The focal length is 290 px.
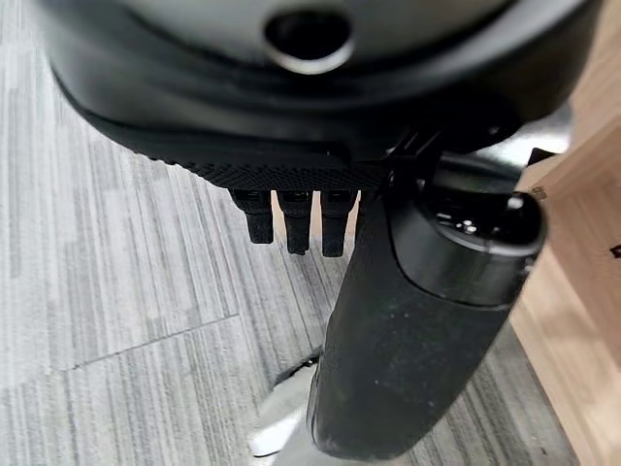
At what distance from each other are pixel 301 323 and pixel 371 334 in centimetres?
54.7

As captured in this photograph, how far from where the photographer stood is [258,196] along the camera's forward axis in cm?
13.2

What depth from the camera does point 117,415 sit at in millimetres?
528

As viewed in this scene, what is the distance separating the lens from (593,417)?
47.9cm

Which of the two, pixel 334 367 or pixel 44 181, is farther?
pixel 44 181

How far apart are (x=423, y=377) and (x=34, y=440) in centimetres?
75.9

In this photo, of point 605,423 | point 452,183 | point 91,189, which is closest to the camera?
point 452,183

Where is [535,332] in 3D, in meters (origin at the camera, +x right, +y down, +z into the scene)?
(0.378, 0.160, 0.529)

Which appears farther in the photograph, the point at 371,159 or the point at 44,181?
the point at 44,181

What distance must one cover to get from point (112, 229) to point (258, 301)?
1.189ft

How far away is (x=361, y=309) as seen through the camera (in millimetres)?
62

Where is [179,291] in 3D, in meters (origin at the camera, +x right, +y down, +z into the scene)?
(-0.297, 0.098, 0.603)

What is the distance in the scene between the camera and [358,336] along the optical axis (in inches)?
2.51

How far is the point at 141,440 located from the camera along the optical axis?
516mm

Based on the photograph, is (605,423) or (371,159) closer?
(371,159)

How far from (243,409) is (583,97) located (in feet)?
2.180

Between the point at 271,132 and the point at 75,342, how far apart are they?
2.367 feet

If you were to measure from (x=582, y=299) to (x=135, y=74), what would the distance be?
70.1 centimetres

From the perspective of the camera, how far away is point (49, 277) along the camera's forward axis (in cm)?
60.1

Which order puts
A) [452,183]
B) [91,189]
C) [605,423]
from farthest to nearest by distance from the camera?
[91,189] > [605,423] > [452,183]

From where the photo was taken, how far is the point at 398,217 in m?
0.055

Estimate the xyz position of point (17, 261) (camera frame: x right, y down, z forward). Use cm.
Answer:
(-64.0, 3.8, 60.8)

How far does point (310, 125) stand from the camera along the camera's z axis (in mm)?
53
